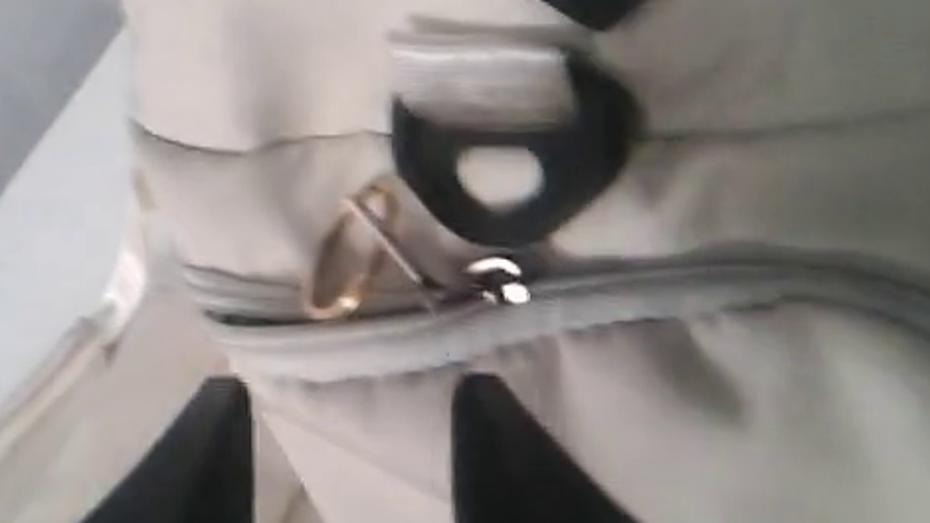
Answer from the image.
Q1. How far away does the grey zipper near 582,298 sit from the point where this was shot? (Unit: m)
A1. 0.155

Q2. left or right of the jaws: the grey zipper near 582,298
A2. right

